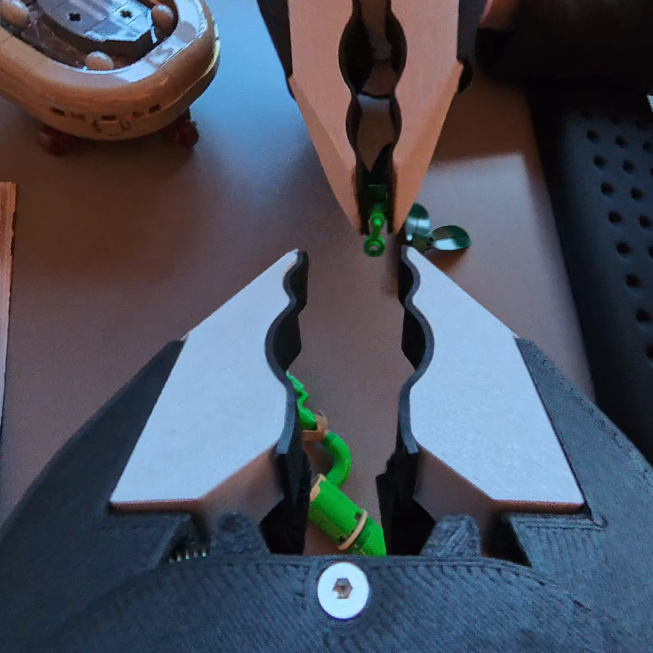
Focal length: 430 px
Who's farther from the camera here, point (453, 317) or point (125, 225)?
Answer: point (125, 225)
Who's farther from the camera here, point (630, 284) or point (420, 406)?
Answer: point (630, 284)
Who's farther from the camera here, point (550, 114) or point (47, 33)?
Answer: point (550, 114)
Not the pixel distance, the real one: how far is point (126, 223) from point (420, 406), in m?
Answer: 0.189
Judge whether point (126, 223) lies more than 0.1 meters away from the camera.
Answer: Yep.
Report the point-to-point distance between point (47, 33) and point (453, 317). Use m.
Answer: 0.210
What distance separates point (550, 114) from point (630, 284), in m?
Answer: 0.131
